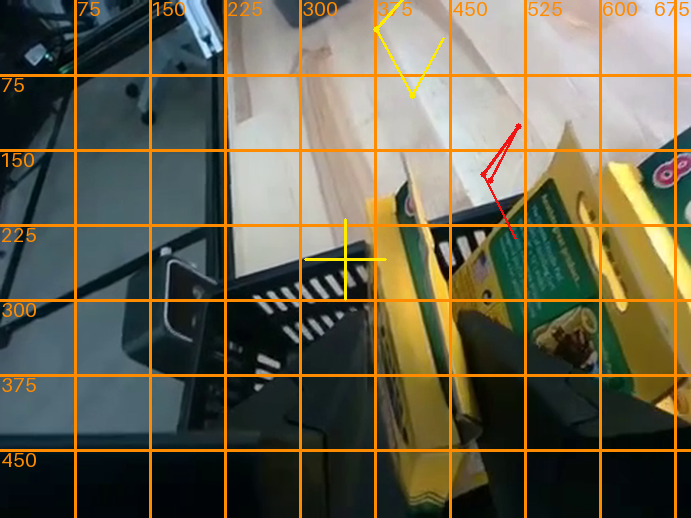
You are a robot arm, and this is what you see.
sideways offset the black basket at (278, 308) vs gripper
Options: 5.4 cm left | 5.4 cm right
5.4 cm left
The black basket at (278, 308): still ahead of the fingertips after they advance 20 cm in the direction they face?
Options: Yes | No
No
